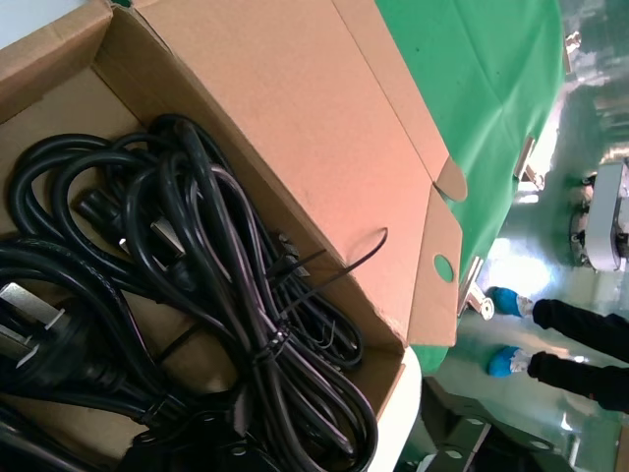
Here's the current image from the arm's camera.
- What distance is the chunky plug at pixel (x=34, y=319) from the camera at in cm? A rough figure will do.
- 15 centimeters
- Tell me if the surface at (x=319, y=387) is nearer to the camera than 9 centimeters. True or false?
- false
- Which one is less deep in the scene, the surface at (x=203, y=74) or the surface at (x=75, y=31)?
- the surface at (x=75, y=31)
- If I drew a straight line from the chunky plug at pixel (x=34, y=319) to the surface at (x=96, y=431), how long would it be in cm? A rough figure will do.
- 7 centimeters
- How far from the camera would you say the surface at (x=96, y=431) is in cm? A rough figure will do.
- 18 centimeters
